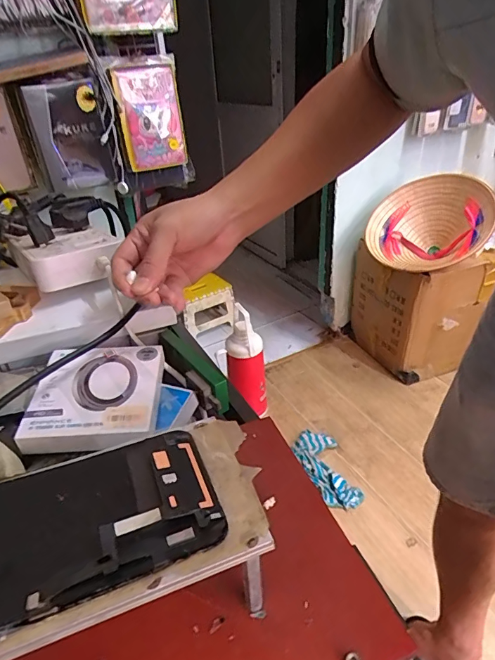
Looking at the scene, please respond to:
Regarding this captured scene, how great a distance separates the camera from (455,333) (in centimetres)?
155.5

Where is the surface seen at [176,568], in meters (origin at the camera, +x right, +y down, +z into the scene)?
(-0.028, 0.093, 0.165)

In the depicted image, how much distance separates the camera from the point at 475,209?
1.374 meters

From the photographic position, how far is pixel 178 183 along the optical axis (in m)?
1.208

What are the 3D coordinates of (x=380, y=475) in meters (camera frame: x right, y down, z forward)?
(0.402, 0.442, 1.287)

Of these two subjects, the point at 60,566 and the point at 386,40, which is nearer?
the point at 60,566

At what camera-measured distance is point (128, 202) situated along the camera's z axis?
122.4 centimetres

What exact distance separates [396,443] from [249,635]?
4.378 feet

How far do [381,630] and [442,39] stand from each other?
33.5cm

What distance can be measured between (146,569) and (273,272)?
2232 millimetres

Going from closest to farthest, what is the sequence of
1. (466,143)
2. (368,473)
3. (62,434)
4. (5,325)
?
(62,434), (5,325), (368,473), (466,143)

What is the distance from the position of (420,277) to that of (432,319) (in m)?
0.177

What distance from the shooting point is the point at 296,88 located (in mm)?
2107

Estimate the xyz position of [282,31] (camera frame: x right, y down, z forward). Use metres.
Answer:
(0.154, -1.316, 1.895)

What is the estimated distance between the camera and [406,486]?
1.244 metres

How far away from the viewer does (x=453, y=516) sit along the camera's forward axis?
0.788 m

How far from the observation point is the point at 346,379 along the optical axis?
5.533 feet

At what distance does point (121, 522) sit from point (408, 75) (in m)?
0.383

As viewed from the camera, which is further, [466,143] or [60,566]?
[466,143]

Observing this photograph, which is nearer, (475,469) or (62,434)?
(62,434)

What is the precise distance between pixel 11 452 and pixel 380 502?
1.107 meters

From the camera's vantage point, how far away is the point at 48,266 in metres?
0.450

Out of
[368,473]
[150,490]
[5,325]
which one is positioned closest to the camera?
[150,490]
